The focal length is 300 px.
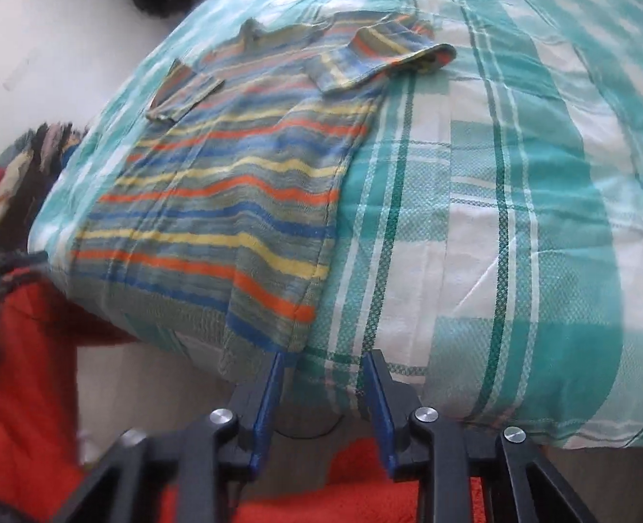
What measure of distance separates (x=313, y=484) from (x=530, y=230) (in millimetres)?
691

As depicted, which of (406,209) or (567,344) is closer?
(567,344)

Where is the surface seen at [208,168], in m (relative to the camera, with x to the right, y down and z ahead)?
(-0.119, -0.100, 0.292)

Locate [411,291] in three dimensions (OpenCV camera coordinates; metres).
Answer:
(0.057, 0.018, 0.181)

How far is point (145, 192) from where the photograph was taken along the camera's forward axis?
1.026 ft

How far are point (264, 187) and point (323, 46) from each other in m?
0.270

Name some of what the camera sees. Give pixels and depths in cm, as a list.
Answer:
- checked blanket (535, 220): 17.1 cm

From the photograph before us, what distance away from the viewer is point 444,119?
0.238 metres

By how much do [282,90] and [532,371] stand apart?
1.224 ft

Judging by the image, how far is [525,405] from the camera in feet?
0.477

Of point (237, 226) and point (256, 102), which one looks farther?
point (256, 102)

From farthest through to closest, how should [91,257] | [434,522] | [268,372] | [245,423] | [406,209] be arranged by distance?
[91,257] > [406,209] > [268,372] > [245,423] > [434,522]

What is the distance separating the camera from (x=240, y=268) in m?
0.227

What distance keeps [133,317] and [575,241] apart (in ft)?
1.482

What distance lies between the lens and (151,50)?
5.479 feet

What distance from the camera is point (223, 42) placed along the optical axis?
18.53 inches

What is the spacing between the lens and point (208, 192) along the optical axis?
0.900 ft

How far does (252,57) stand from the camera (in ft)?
1.312
